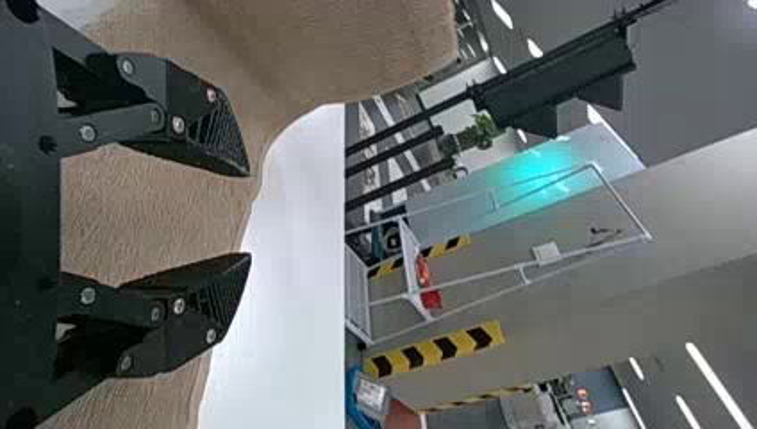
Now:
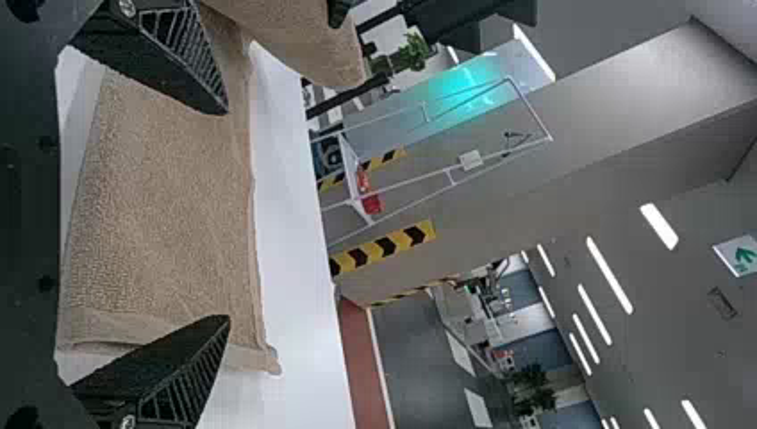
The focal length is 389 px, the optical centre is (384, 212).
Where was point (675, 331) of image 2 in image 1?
out of view
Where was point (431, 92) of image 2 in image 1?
[502, 176]
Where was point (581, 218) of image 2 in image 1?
[690, 332]
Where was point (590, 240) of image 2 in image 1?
[690, 345]
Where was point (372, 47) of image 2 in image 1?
[439, 130]
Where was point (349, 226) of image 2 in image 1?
[404, 321]
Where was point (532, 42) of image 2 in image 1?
[613, 127]
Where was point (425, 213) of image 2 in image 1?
[493, 313]
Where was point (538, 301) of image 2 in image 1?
[623, 406]
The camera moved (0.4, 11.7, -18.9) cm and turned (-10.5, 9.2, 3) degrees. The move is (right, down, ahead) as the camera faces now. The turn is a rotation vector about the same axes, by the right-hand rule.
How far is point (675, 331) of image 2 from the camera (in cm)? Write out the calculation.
Same point in image 1: out of view, so can't triangulate
Estimated depth ~ 440.0 cm
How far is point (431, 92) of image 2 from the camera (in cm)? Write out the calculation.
Same point in image 1: (502, 176)
Lens distortion: small
With the camera's turn undone = (502, 176) rotated by (10.5, -9.2, -3) degrees = (435, 100)
Disparity in y = 100 - 92 = 8 px, too small to triangulate
Estimated depth ~ 288.0 cm
